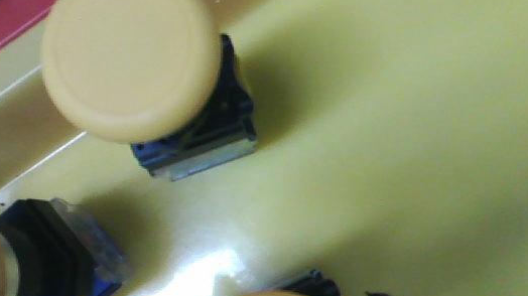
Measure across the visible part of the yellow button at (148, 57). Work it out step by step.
Actual size ≈ 3.9 cm
Edges: (41, 57), (220, 57)
Size in the image = 220 - 41 = 179 px
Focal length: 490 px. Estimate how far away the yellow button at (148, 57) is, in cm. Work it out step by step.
Distance = focal length · actual size / size in the image = 490 · 3.9 / 179 = 10.7 cm
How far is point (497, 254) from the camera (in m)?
0.167
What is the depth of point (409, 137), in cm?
17.5
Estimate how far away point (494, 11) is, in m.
0.176
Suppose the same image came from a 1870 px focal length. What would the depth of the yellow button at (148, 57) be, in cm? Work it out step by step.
Distance = focal length · actual size / size in the image = 1870 · 3.9 / 179 = 40.7 cm
